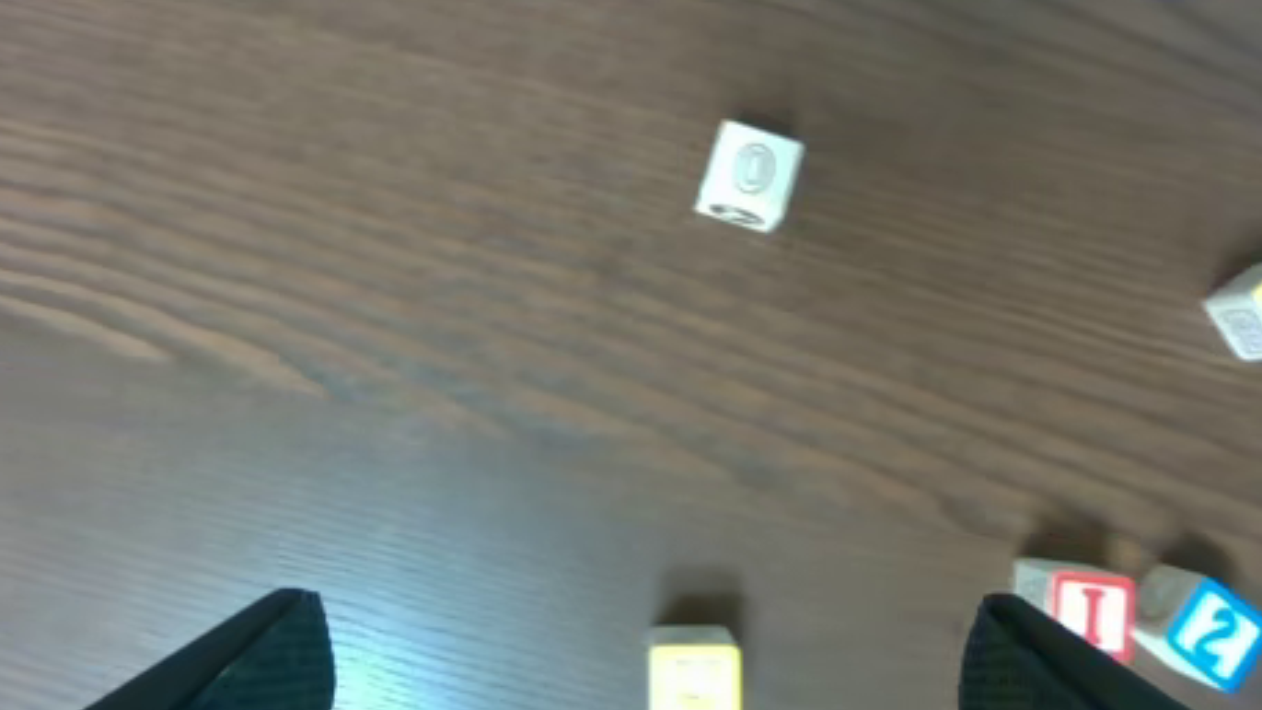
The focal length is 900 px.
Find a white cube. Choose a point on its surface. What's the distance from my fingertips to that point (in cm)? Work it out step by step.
Where the fingertips would meet: pixel (629, 641), depth ≈ 9.5 cm
White cube: pixel (1199, 628), depth ≈ 31.5 cm
Ahead = object depth - fingertip depth = 31.5 - 9.5 = 22.0 cm
Right of the fingertips ≈ 20.0 cm
Down from the fingertips ≈ 7.4 cm
Distance = sqrt(ahead^2 + right^2 + down^2) = sqrt(22.0^2 + 20.0^2 + 7.4^2) = 30.6 cm
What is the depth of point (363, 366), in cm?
34.6
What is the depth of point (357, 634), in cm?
33.5
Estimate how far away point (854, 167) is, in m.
0.36
